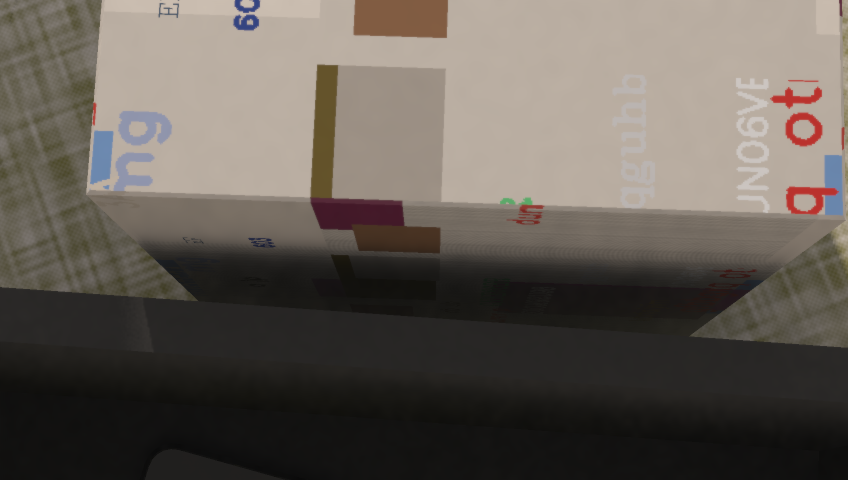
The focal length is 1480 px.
the box seen at (x=473, y=152) depth (from camera) - 295 mm
farther target (the spot at (x=382, y=114), the spot at (x=691, y=279)) - the spot at (x=691, y=279)
the spot at (x=559, y=308) depth - 424 mm
straight-line distance the spot at (x=165, y=127) to the box seen at (x=473, y=152) - 62 mm
estimated depth of the spot at (x=678, y=333) - 468 mm
the spot at (x=165, y=127) depth value - 296 mm
the spot at (x=483, y=163) depth - 295 mm
estimated depth of the spot at (x=381, y=6) - 301 mm
